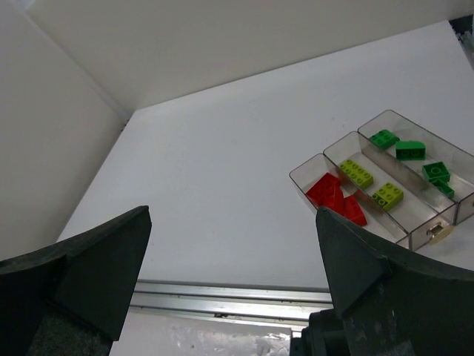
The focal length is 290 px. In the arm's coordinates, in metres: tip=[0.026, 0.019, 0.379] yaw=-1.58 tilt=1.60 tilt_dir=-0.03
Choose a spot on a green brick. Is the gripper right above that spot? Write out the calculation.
Green brick: at (363, 178)
Spot straight below the gripper: (353, 353)
Gap right in the picture: about 0.086 m
Gap up in the picture: about 0.272 m
Picture right, in the arm's axes = (cos(yaw), sin(yaw)) = (cos(-1.58), sin(-1.58)) = (-0.009, -1.000)
Picture up, in the arm's axes = (-sin(yaw), cos(yaw)) = (1.000, -0.009)
Move = gap right * picture right + gap up * picture up = 0.086 * (-0.009, -1.000) + 0.272 * (1.000, -0.009) = (0.271, -0.088) m
New position = tip + move = (0.026, 0.019) + (0.271, -0.088) = (0.297, -0.069) m
Distance to move = sqrt(0.271^2 + (-0.088)^2) = 0.285 m
Lined up (within 0.02 m)? 0.285 >= 0.02, so no
